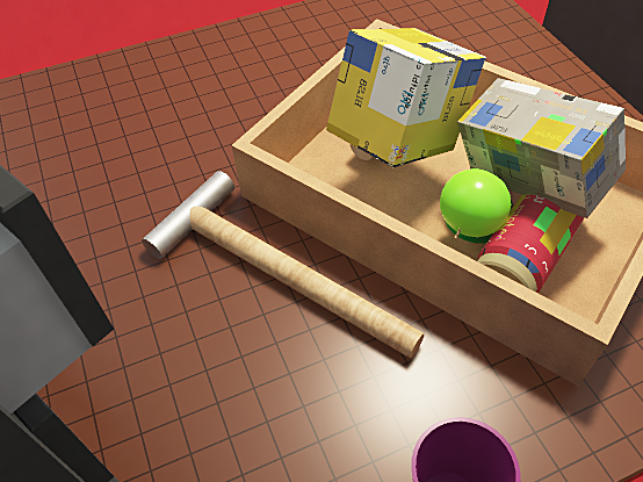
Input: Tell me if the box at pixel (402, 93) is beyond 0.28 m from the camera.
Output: yes
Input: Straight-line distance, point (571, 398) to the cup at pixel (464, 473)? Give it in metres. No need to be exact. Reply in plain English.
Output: The distance of point (571, 398) from the cup at pixel (464, 473) is about 0.12 m.
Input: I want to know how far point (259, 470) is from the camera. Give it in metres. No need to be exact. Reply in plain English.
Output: The distance from the camera to point (259, 470) comes out to 0.49 m.
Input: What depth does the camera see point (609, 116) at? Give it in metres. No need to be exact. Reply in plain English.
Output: Point (609, 116) appears at a camera distance of 0.52 m.
